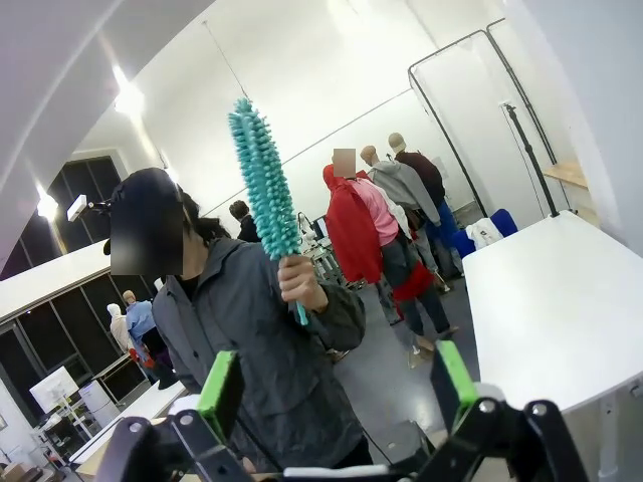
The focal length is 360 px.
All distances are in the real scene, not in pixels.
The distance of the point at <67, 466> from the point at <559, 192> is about 6.66 m.
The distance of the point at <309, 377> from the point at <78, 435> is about 5.09 m.
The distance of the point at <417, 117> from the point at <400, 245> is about 2.38 m.
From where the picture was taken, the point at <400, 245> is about 2.43 m away.
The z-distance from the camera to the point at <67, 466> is 3.49 m.
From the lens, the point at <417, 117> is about 4.09 m away.
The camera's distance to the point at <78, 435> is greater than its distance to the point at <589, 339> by 3.14 m.
